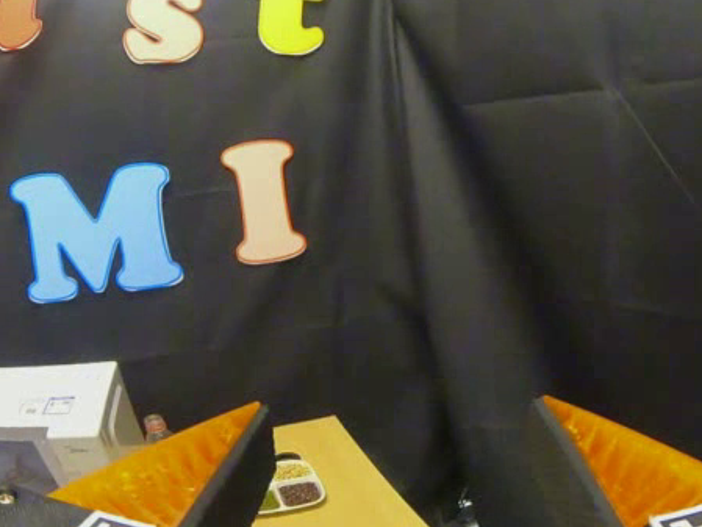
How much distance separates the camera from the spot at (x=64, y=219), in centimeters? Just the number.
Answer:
92.4
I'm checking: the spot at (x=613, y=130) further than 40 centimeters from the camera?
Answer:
yes
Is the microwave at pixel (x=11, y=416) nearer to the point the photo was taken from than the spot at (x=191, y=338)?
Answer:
yes
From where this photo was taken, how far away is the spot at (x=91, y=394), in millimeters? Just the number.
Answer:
681
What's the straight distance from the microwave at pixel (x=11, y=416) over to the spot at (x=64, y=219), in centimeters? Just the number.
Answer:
50.4
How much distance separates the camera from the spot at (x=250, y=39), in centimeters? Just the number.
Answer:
108.0
